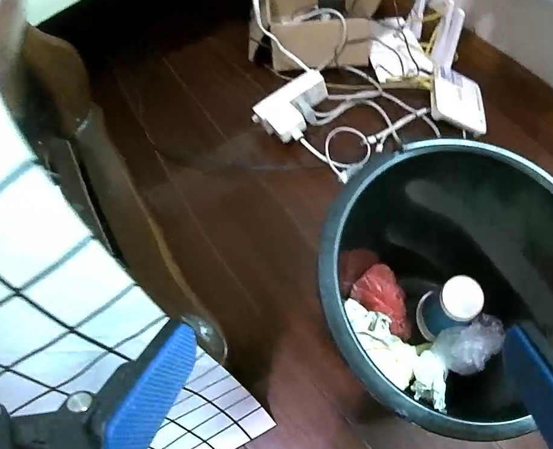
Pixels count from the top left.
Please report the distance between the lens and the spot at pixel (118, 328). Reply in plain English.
The distance between the lens and the spot at pixel (118, 328) is 16.5 centimeters.
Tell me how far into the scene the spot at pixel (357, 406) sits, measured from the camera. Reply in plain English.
From where the picture was taken, the spot at pixel (357, 406) is about 41.1 centimeters away.
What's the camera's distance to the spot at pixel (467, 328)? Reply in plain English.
The depth at the spot at pixel (467, 328) is 36.0 centimeters.
